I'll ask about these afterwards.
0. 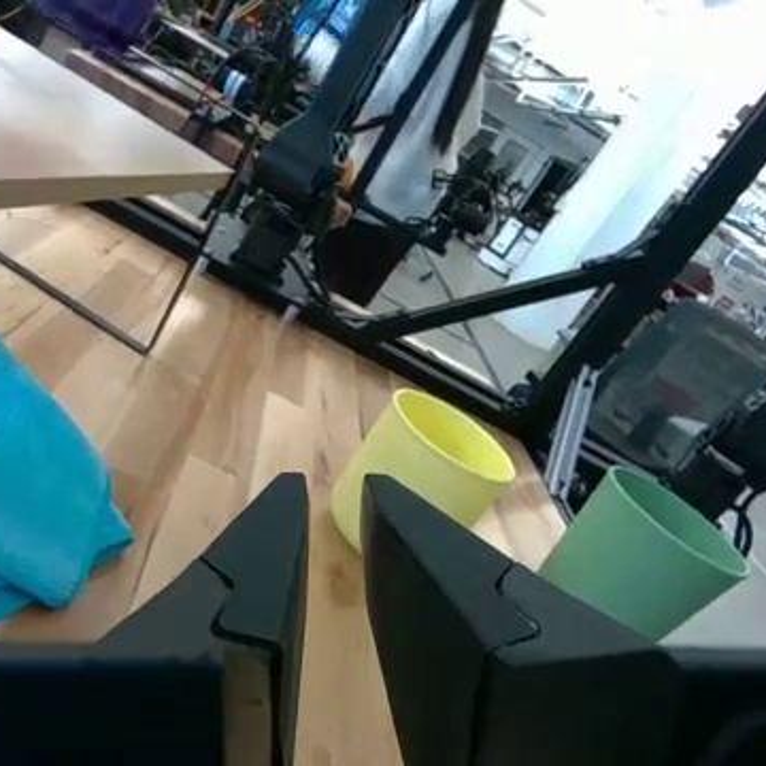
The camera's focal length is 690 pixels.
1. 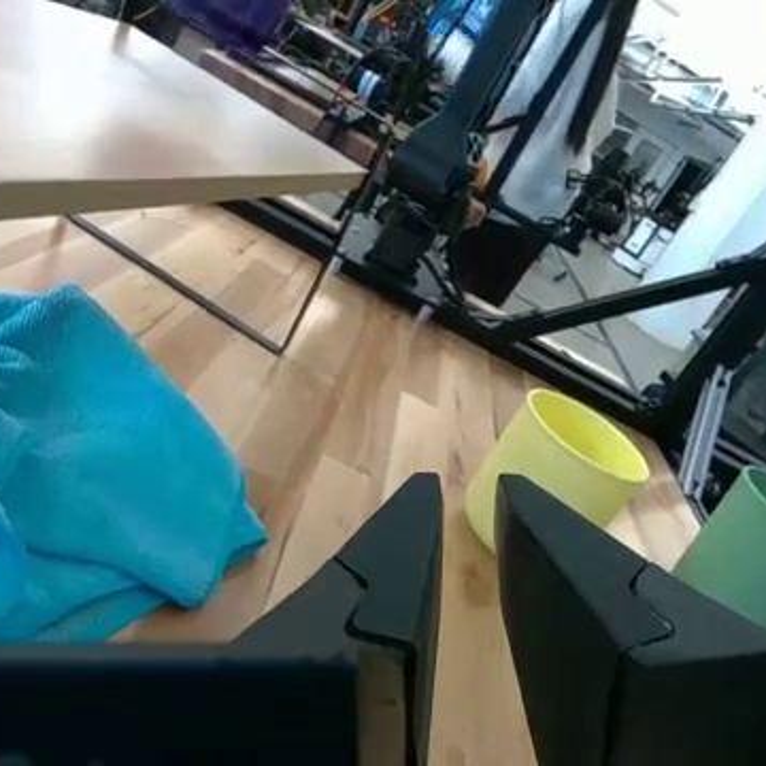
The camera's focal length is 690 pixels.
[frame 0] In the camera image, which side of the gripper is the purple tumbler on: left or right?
Left.
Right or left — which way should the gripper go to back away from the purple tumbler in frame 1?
Right.
